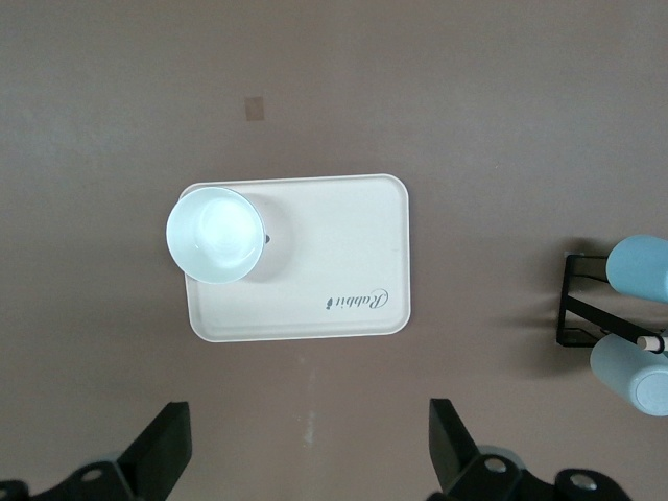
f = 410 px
Q1. camera to the rack at <586, 314> distance pls
Give it in centimeters.
A1. 51.1 centimetres

Q2. camera to the point at <371, 399> distance pls
Give it in centimeters.
A2. 59.3 centimetres

Q3. camera to the point at <429, 231> distance pls
Give it in centimeters.
A3. 55.5 centimetres

Q4. camera to the point at <116, 174> distance pls
Give it in centimeters.
A4. 54.1 centimetres

